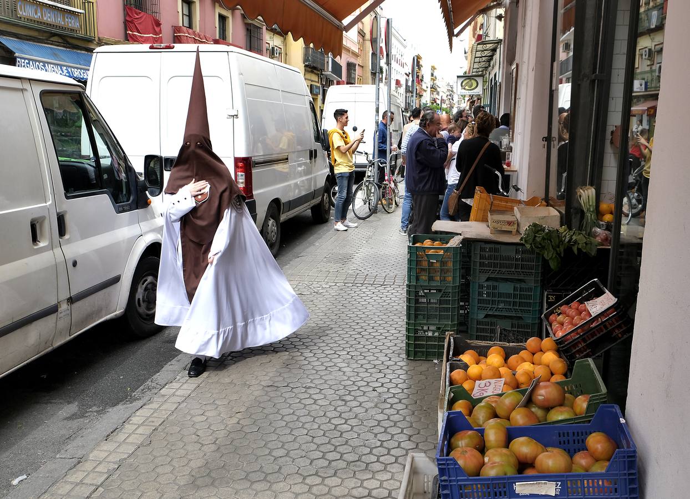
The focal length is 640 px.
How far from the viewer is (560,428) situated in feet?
8.52

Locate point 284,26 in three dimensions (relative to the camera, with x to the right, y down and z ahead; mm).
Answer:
(-634, -2329, 6684)

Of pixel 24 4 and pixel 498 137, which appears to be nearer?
pixel 498 137

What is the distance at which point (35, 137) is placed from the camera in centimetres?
414

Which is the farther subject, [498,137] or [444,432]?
[498,137]

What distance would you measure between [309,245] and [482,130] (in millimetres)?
3760

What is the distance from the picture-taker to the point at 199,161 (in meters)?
4.65

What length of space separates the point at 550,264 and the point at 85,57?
16.8m

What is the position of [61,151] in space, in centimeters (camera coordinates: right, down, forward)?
(-196, -68, 443)

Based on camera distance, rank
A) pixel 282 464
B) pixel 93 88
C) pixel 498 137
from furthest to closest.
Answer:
pixel 498 137 → pixel 93 88 → pixel 282 464

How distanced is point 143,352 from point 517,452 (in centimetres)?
383

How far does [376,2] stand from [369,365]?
6.04 metres

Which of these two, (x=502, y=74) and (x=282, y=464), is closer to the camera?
(x=282, y=464)

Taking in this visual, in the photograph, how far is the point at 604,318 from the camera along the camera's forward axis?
3.35 metres

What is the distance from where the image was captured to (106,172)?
197 inches

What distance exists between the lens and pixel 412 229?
8281 mm

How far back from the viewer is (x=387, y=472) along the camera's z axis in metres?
3.39

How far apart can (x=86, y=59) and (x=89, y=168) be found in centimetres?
1481

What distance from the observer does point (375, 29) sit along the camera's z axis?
48.2ft

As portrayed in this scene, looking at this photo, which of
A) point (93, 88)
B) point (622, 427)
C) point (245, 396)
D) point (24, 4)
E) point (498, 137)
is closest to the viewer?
point (622, 427)

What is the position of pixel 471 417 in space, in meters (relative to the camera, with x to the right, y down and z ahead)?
(0.57, 0.76, 2.88)

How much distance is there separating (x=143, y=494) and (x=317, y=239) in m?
7.53

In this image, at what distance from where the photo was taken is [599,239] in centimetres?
451
